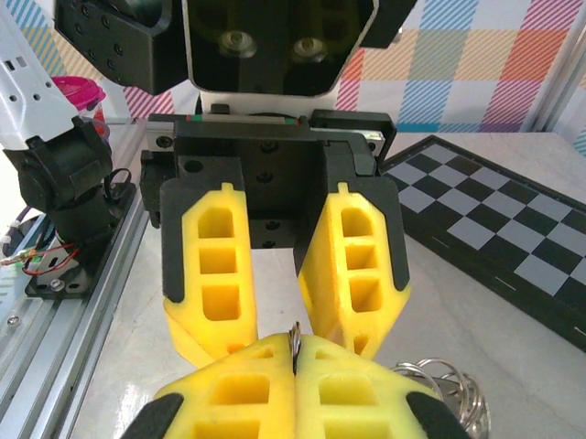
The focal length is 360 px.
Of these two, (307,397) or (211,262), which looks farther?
(211,262)

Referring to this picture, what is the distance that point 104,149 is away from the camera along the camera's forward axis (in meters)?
0.39

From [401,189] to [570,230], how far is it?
19.8 cm

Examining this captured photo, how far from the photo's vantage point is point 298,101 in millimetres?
141

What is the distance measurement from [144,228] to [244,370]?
438 mm

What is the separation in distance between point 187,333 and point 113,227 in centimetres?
40.4

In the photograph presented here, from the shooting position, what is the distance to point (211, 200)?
112 mm

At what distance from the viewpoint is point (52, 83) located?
337mm

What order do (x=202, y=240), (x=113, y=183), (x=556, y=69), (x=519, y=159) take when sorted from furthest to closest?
(x=556, y=69) > (x=519, y=159) > (x=113, y=183) > (x=202, y=240)

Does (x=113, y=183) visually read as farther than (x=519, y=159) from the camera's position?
No

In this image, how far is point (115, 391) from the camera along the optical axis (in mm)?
317

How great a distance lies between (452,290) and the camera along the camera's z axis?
1.321 feet

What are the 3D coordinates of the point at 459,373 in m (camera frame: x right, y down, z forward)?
(0.152, 0.136, 0.318)

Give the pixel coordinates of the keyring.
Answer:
(296, 337)

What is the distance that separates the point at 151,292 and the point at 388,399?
37.7 cm

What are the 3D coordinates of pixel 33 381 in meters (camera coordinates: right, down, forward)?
(-0.231, 0.146, 0.322)

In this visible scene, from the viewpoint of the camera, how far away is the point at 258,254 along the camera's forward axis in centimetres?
44.0

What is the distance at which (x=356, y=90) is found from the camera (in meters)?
0.67
